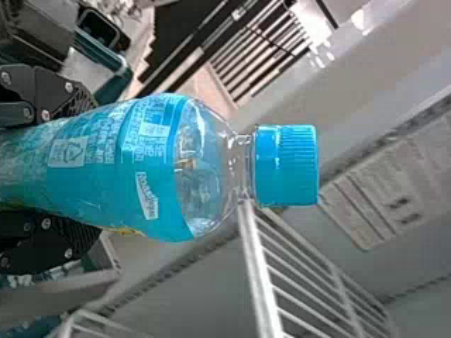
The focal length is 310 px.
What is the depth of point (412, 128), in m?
0.259
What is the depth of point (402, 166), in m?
0.286
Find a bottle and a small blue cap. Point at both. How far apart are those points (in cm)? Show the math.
Bottle: at (141, 166), depth ~ 10.0 cm
Small blue cap: at (286, 164), depth ~ 11.9 cm
Offset across the image ~ 5.2 cm
Depth offset = 11.9 - 10.0 = 1.9 cm
Distance = sqrt(offset across the image**2 + depth offset**2) = sqrt(5.2**2 + 1.9**2) = 5.5 cm
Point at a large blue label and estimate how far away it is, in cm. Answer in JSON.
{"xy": [110, 158], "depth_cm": 10.4}
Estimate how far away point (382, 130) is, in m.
0.259
